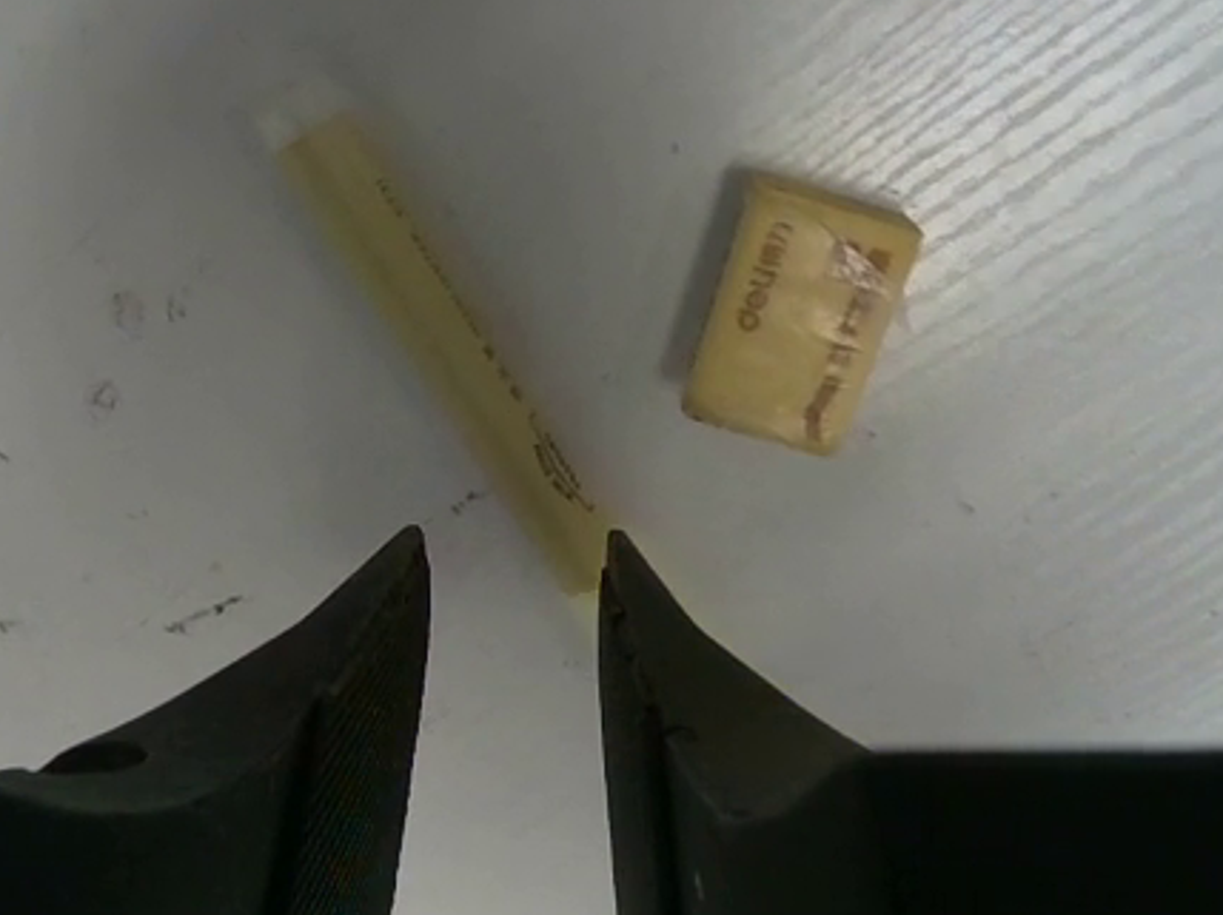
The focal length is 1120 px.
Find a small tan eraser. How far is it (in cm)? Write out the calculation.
Position in the image: (819, 266)
Edges: (767, 438), (840, 195)
Size in the image = √((840 - 767)² + (438 - 195)²) = 254 px
Actual size ≈ 3.3 cm
Depth = focal length × actual size / size in the image = 1120 × 3.3 / 254 = 14.6 cm
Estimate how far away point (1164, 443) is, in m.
0.16
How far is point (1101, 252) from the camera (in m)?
0.15
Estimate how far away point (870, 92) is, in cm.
14.4
